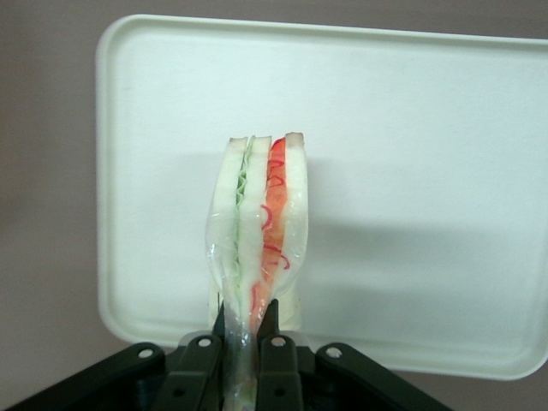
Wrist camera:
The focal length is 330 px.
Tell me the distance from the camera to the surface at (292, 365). I'd say 0.103 m.
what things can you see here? i can see a wrapped sandwich, a white tray and the black gripper fingers.
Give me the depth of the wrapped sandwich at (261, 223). Close to 0.148 m.
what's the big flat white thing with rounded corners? it's a tray.
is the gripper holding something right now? yes, the gripper has hold of something.
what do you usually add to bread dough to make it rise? yeast
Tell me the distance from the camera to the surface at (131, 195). Close to 0.280 m.
